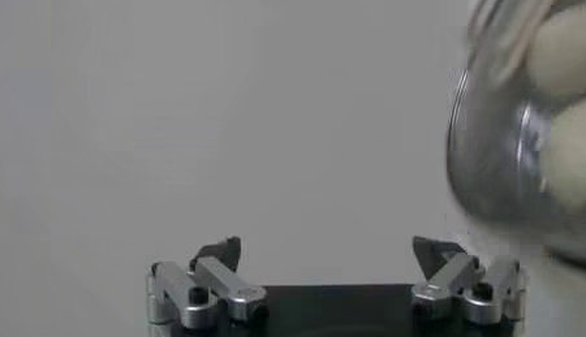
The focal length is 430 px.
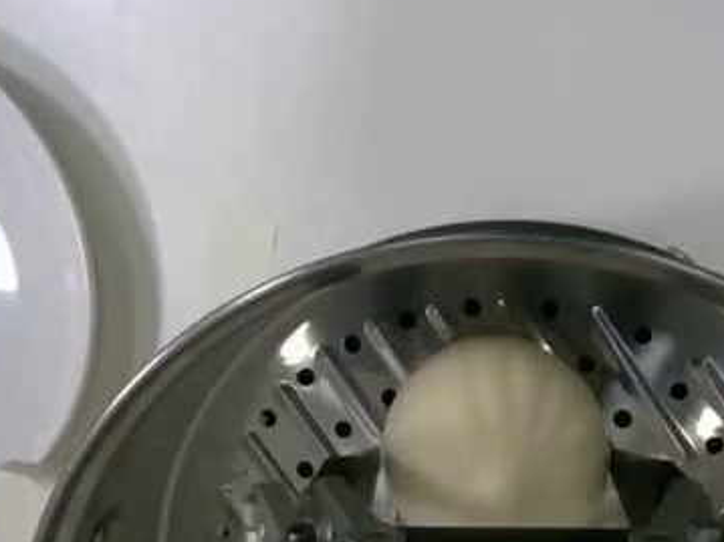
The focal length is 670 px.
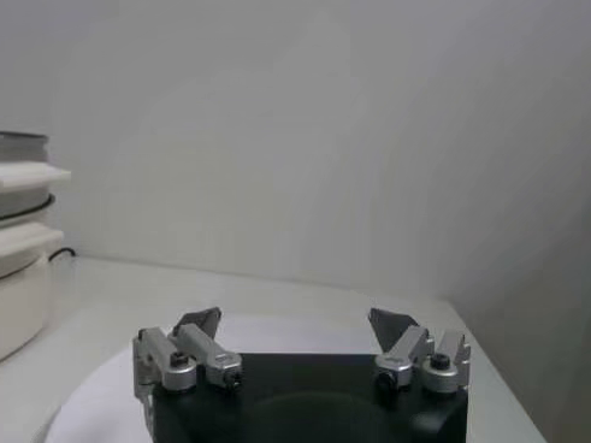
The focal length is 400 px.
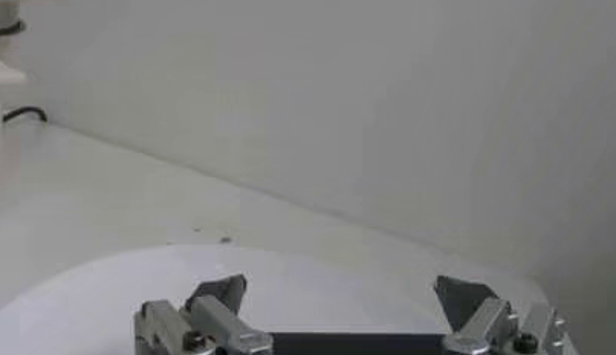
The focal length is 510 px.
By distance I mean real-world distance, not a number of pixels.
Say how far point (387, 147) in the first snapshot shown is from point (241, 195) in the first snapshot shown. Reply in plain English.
Just about 8.7 inches.
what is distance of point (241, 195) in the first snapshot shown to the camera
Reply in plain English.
Point (241, 195) in the first snapshot shown sits about 24.9 inches away.
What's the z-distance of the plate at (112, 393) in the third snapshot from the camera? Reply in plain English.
About 12.7 inches.
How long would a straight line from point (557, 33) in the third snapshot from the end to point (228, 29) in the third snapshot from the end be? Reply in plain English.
Around 7.4 inches, point to point.
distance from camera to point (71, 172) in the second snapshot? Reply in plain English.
Depth: 17.2 inches.
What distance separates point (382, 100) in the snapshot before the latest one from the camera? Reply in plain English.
The camera is 22.9 inches from point (382, 100) in the snapshot before the latest one.
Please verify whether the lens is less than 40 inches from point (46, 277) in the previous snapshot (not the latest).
Yes
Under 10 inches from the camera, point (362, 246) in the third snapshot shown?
No
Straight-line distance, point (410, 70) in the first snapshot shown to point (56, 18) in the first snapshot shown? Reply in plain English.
I'd say 19.8 inches.
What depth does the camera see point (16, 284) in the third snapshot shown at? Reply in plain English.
It's roughly 14.9 inches from the lens.
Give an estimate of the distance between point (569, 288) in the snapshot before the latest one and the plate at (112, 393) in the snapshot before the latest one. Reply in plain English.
About 24.9 inches.
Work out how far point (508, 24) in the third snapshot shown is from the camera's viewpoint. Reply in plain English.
Somewhere near 21.5 inches.
